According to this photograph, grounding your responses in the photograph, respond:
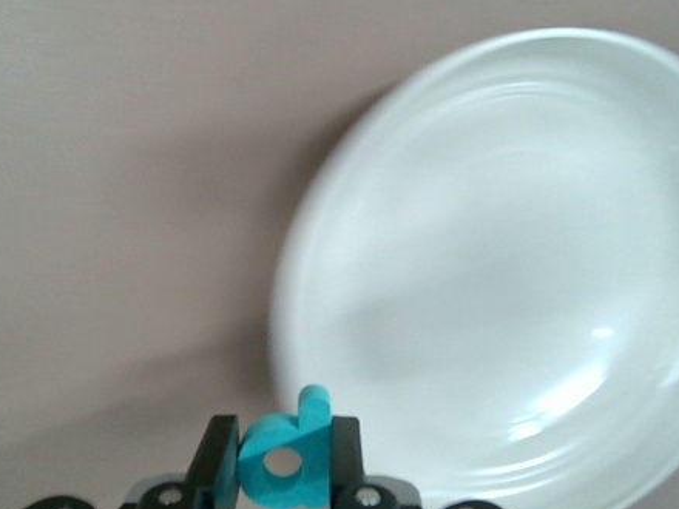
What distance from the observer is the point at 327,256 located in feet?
0.67

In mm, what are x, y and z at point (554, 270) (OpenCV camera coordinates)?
(84, 6, 236)

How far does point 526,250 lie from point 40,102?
7.02 inches

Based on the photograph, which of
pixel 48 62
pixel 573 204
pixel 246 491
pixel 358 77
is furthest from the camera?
pixel 573 204

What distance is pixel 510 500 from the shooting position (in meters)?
0.25

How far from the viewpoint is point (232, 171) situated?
0.664ft

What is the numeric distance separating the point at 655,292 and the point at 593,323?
2.9 cm

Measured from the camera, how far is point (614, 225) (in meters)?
0.24

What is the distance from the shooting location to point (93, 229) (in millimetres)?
196

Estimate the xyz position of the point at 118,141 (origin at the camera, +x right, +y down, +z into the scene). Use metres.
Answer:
(-0.072, -0.037, 0.191)

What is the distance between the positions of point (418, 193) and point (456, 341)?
0.199ft

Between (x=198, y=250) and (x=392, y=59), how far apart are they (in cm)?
9.5

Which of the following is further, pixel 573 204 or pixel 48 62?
pixel 573 204

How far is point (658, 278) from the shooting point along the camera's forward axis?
24.6 centimetres

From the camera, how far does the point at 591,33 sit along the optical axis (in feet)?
0.64

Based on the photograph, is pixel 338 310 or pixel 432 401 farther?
pixel 432 401

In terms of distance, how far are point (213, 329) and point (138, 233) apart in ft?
0.14

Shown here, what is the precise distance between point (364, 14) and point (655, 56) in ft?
0.33

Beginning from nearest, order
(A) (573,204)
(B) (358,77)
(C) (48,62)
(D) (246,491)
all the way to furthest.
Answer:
(D) (246,491) → (C) (48,62) → (B) (358,77) → (A) (573,204)

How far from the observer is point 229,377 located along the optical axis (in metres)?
0.22

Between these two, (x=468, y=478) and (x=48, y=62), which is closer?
(x=48, y=62)

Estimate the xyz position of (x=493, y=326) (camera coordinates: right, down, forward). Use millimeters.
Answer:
(60, 28, 234)

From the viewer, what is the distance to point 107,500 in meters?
0.22
